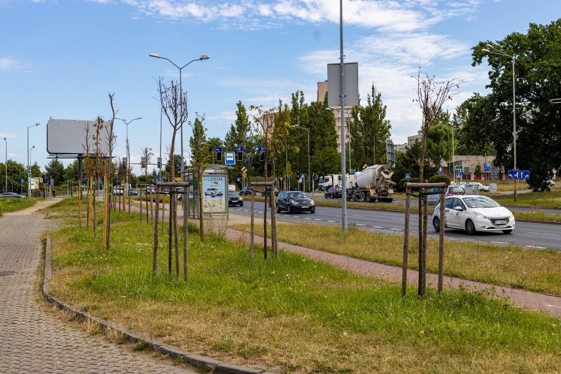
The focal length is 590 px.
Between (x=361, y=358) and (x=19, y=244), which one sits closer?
(x=361, y=358)

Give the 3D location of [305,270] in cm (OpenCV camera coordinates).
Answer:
(44, 149, 1047)

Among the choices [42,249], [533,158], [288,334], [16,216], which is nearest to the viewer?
[288,334]

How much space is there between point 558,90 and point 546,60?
2.52m

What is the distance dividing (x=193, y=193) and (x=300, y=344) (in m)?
23.1

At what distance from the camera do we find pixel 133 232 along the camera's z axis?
20.8 metres

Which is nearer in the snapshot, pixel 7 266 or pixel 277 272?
pixel 277 272

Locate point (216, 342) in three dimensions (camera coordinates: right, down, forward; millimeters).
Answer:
(-669, 1616, 6152)

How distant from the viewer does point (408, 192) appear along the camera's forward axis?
762cm

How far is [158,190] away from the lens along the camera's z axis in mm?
9734

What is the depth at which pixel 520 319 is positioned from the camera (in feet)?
22.3

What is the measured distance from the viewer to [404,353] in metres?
5.50

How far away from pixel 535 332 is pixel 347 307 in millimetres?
2151

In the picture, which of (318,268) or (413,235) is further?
(413,235)

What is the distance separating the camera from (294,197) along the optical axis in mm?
38531

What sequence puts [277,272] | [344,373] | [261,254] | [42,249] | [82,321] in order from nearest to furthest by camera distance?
[344,373], [82,321], [277,272], [261,254], [42,249]

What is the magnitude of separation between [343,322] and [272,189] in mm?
5556

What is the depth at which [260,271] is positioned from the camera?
1032 centimetres

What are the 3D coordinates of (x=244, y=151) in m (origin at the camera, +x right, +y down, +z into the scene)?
(-4.74, -4.66, 78.06)

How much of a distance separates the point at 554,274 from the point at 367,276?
3508 mm

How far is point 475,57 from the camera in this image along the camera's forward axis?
4972 centimetres

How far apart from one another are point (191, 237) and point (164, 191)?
5.86 m

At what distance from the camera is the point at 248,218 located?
31891 mm
